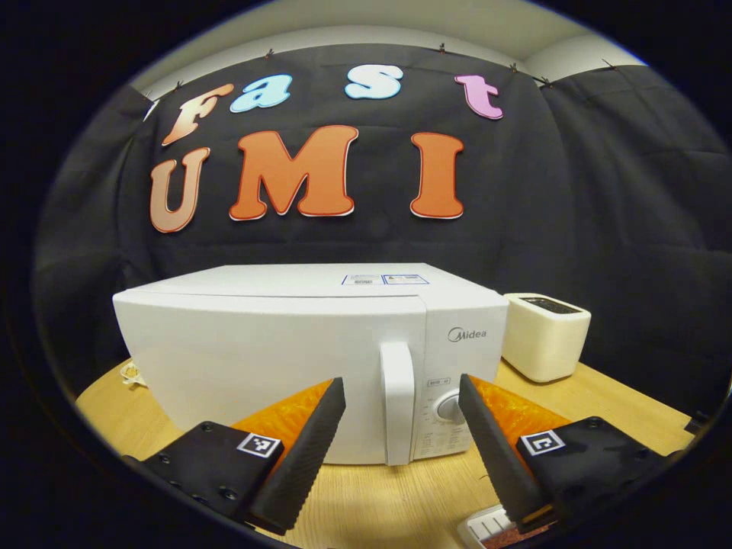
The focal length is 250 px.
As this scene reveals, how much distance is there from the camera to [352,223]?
654mm

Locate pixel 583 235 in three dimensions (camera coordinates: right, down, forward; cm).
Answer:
(79.8, -17.4, 62.8)

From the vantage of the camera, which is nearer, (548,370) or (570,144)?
(548,370)

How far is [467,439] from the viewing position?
186 mm

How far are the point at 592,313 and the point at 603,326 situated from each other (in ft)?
0.249

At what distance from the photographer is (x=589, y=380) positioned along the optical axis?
0.944ft

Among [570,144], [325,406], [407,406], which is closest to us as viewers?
[325,406]

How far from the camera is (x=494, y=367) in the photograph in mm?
166

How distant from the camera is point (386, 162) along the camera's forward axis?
63.5 cm

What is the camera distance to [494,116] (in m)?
0.630

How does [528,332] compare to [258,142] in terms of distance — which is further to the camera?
[258,142]

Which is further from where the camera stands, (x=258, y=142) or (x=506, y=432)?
(x=258, y=142)

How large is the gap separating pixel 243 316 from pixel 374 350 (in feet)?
0.327

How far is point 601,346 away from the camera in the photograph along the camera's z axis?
522mm

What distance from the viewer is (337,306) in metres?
0.163

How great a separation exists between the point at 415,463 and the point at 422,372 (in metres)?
0.166

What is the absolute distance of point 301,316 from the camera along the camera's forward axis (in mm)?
161

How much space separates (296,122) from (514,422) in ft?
2.809

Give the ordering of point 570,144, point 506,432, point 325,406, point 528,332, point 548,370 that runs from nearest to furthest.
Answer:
point 506,432
point 325,406
point 548,370
point 528,332
point 570,144

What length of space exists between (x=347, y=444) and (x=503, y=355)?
43.4cm

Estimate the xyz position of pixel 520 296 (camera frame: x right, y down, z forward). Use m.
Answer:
(0.342, 0.056, 0.463)

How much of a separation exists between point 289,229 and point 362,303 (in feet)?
1.805

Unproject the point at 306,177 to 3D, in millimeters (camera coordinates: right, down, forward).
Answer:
(-173, -309, 626)
